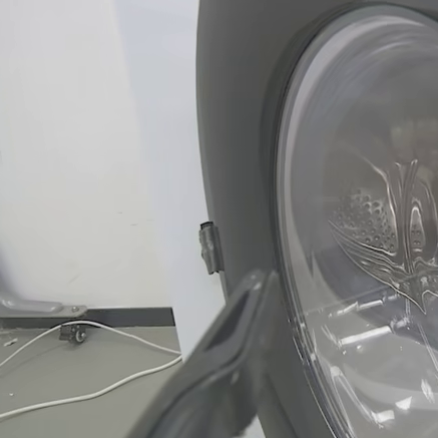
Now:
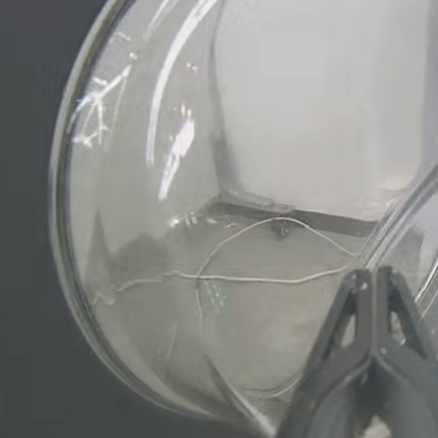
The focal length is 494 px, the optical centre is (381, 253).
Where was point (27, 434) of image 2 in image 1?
out of view
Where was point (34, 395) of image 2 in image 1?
out of view
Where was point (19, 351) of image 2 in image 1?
out of view
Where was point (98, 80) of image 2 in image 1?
out of view
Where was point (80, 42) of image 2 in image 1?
out of view
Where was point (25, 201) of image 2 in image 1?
out of view
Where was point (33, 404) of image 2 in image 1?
out of view
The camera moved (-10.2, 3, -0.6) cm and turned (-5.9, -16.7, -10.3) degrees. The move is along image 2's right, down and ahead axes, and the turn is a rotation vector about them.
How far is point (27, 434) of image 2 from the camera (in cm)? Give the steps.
In image 1: out of view, so can't triangulate
Depth by eye ≈ 19.3 cm
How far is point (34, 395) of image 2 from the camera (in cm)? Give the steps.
In image 1: out of view, so can't triangulate
Depth by eye ≈ 19.0 cm
